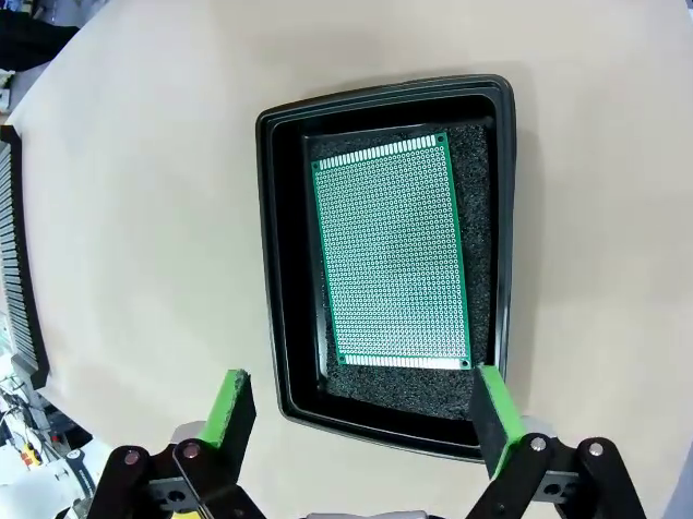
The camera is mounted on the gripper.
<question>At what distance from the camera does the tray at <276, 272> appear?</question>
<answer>8.9 in</answer>
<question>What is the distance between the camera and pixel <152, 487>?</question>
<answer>3.3 in</answer>
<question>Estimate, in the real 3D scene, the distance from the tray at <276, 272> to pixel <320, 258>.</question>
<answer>1.1 in</answer>
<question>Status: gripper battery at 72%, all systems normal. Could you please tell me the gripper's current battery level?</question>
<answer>72%</answer>
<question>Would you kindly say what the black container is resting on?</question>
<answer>The black container is on a pale, cream-coloured table.</answer>
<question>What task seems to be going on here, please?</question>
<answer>Picking or placing a circuit board</answer>
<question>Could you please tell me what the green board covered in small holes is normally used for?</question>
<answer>Building electronic circuits</answer>
